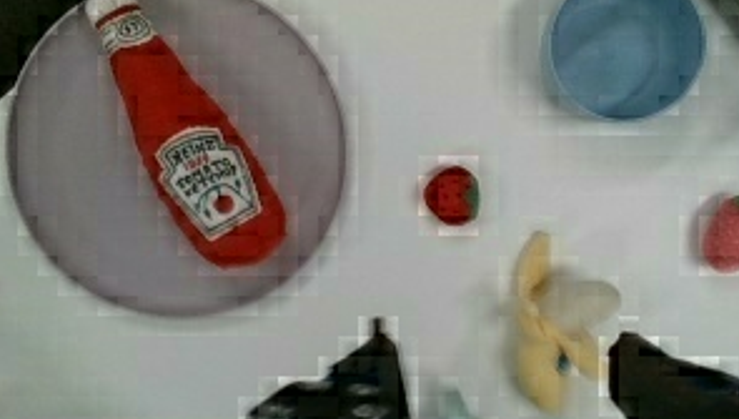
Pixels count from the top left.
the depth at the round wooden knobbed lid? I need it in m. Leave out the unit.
No round wooden knobbed lid visible.
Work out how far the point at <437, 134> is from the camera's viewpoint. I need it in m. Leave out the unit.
0.601
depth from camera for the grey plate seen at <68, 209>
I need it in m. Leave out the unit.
0.569
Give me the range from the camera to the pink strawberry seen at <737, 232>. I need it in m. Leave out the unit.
0.583
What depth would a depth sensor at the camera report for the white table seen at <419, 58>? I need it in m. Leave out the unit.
0.600
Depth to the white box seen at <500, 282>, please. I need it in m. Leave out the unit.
No white box visible.
